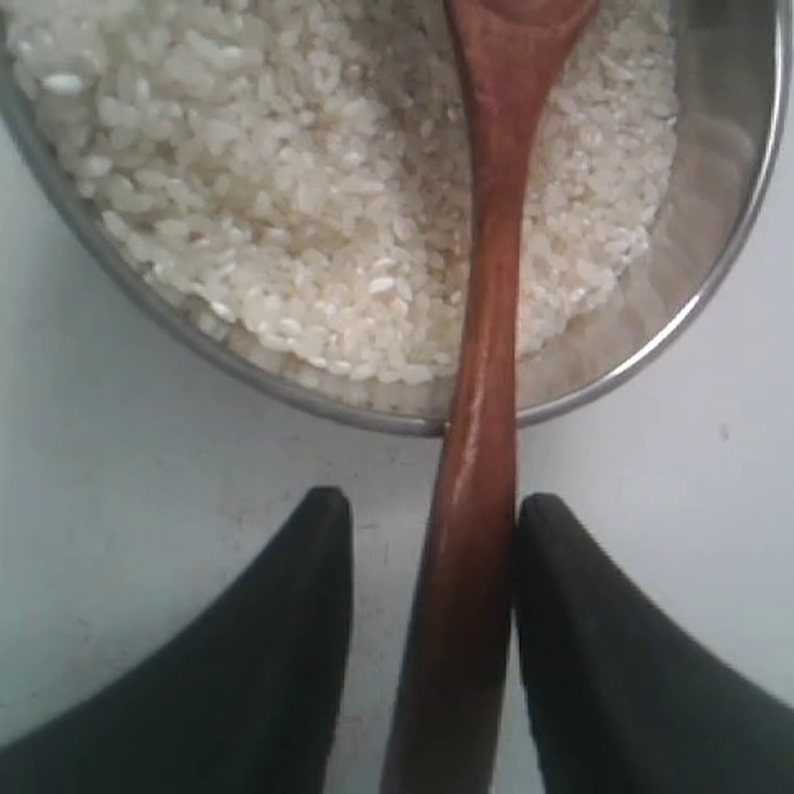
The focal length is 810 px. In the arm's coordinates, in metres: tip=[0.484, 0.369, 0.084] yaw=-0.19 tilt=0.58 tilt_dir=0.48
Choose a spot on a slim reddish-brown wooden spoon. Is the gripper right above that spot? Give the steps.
Slim reddish-brown wooden spoon: at (511, 42)
Going straight down, the gripper lands at: (442, 577)
Error right in the picture ≈ 0.005 m
Error up in the picture ≈ 0.077 m
Picture right, in the arm's axes = (cos(yaw), sin(yaw)) = (cos(-0.19), sin(-0.19)) = (0.982, -0.189)
Picture up, in the arm's axes = (-sin(yaw), cos(yaw)) = (0.189, 0.982)
Move = error right × picture right + error up × picture up = 0.005 × (0.982, -0.189) + 0.077 × (0.189, 0.982) = (0.019, 0.075) m
Target = tip + move = (0.484, 0.369) + (0.019, 0.075) = (0.503, 0.444) m
Length of the move = √(0.019² + 0.075²) = 0.077 m
Lined up (within 0.02 m)? 0.077 ≥ 0.02, so no
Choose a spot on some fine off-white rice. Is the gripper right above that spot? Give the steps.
Fine off-white rice: at (328, 95)
Going straight down, the gripper lands at: (442, 577)
Error right in the picture ≈ -0.010 m
Error up in the picture ≈ 0.075 m
Picture right, in the arm's axes = (cos(yaw), sin(yaw)) = (cos(-0.19), sin(-0.19)) = (0.982, -0.189)
Picture up, in the arm's axes = (-sin(yaw), cos(yaw)) = (0.189, 0.982)
Move = error right × picture right + error up × picture up = -0.010 × (0.982, -0.189) + 0.075 × (0.189, 0.982) = (0.004, 0.076) m
Target = tip + move = (0.484, 0.369) + (0.004, 0.076) = (0.488, 0.445) m
Length of the move = √(0.004² + 0.076²) = 0.076 m
Lined up (within 0.02 m)? 0.076 ≥ 0.02, so no
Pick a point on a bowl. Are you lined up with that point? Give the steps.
Bowl: at (733, 42)
Going straight down, the gripper lands at: (442, 577)
Error right in the picture ≈ 0.065 m
Error up in the picture ≈ 0.094 m
Picture right, in the arm's axes = (cos(yaw), sin(yaw)) = (cos(-0.19), sin(-0.19)) = (0.982, -0.189)
Picture up, in the arm's axes = (-sin(yaw), cos(yaw)) = (0.189, 0.982)
Move = error right × picture right + error up × picture up = 0.065 × (0.982, -0.189) + 0.094 × (0.189, 0.982) = (0.082, 0.080) m
Target = tip + move = (0.484, 0.369) + (0.082, 0.080) = (0.566, 0.449) m
Length of the move = √(0.082² + 0.080²) = 0.115 m
Lined up (within 0.02 m)? 0.115 ≥ 0.02, so no
